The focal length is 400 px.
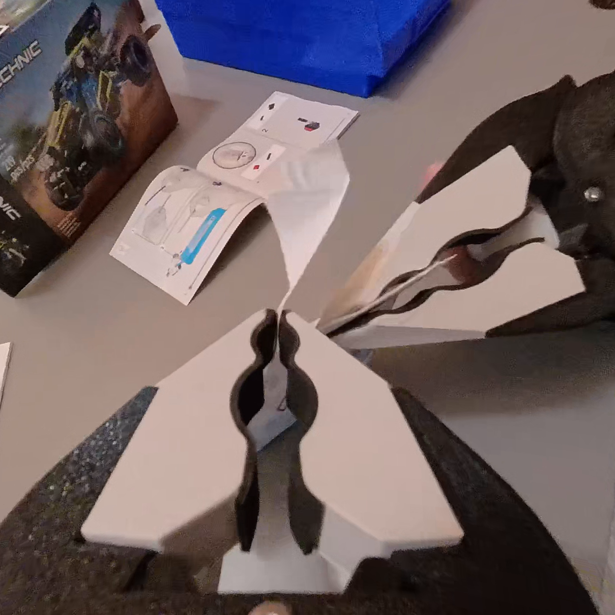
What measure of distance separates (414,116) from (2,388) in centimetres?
43.7

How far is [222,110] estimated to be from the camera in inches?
18.08

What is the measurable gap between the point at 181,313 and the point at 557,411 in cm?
26.9

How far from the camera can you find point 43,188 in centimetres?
33.2

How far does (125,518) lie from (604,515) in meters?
0.26

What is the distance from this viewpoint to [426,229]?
0.16 m

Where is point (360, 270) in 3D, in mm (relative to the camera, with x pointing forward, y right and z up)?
(166, 20, 13)

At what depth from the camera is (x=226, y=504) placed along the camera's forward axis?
65 mm

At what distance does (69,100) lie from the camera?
1.098ft

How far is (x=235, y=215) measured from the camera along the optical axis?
0.34m

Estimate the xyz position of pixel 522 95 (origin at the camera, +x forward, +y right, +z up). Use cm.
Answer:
(41.0, 19.4, 18.9)

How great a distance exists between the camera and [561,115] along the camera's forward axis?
16.6cm

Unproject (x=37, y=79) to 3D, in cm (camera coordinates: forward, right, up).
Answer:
(30.7, -20.6, 17.0)

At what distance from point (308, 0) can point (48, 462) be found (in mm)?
437

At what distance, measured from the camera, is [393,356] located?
0.28 metres

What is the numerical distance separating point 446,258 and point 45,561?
8.03 inches

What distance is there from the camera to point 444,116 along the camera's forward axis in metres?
0.41
